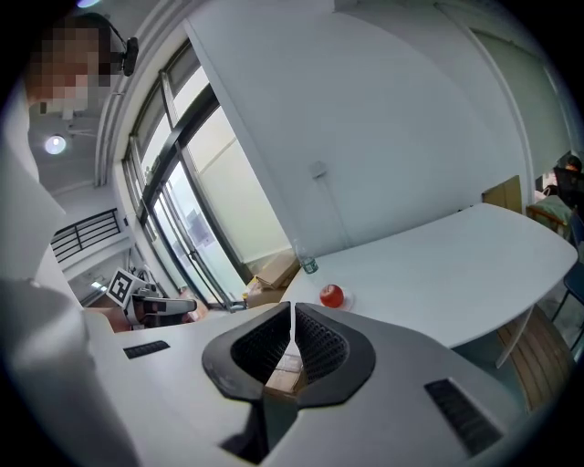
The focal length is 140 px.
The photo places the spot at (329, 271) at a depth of 644 millimetres.
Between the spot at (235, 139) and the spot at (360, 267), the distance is 1430 millimetres.
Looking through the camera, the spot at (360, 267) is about 546 millimetres away.
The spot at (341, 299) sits 410 millimetres from the camera.
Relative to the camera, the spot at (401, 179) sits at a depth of 622 millimetres.
